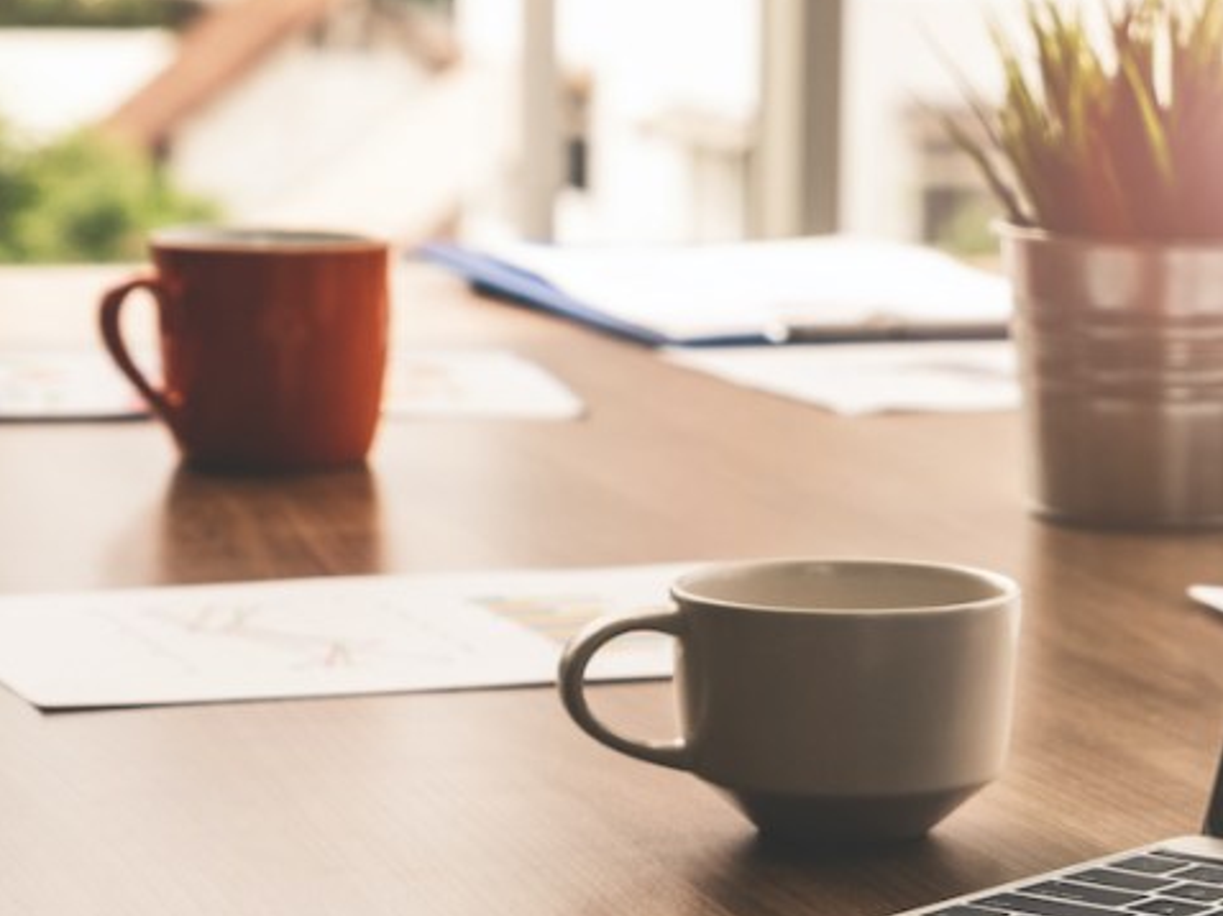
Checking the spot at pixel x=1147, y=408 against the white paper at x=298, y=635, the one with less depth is the white paper at x=298, y=635.
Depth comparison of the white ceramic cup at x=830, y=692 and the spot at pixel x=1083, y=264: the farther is the spot at pixel x=1083, y=264.
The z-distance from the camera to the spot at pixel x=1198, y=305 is 176 cm.
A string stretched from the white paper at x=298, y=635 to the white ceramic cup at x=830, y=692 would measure 33 cm.
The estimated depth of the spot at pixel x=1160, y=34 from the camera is 174 cm.
